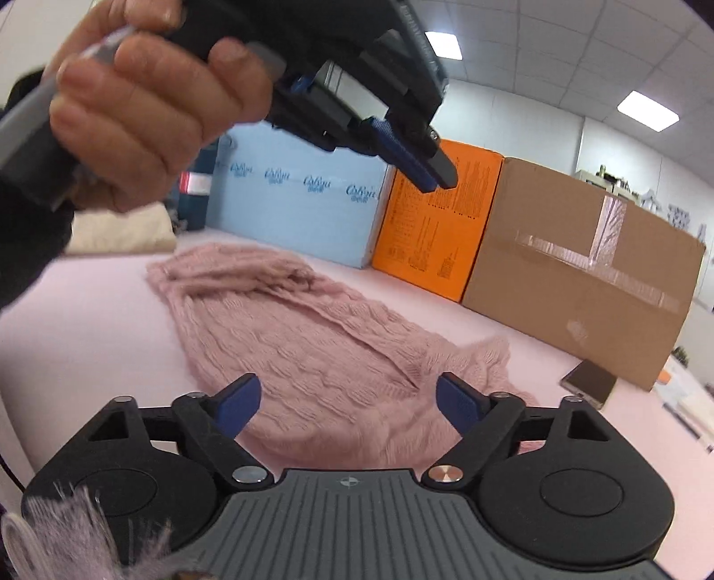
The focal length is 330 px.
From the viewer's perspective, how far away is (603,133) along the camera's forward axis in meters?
2.719

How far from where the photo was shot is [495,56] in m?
2.451

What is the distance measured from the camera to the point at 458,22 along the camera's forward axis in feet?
6.763

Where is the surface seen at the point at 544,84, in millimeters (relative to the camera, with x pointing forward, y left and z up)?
(2556, -2107, 2304)

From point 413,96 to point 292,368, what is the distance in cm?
20.5

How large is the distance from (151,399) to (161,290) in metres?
0.177

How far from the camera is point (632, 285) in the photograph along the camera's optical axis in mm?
393

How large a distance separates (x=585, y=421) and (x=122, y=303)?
367 mm

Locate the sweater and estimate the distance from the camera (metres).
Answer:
[313, 339], 0.311 metres

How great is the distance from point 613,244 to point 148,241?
2.412 ft

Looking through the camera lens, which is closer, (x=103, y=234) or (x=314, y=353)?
(x=314, y=353)

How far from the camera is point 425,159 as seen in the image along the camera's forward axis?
0.168 meters

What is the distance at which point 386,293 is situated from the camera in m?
0.542

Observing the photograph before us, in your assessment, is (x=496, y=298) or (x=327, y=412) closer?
(x=327, y=412)

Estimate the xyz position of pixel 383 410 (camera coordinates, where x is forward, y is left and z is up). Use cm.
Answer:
(22.2, -2.5, -7.7)

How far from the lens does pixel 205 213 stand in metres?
0.640

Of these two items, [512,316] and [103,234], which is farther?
[512,316]

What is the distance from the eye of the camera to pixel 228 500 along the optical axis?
50 millimetres
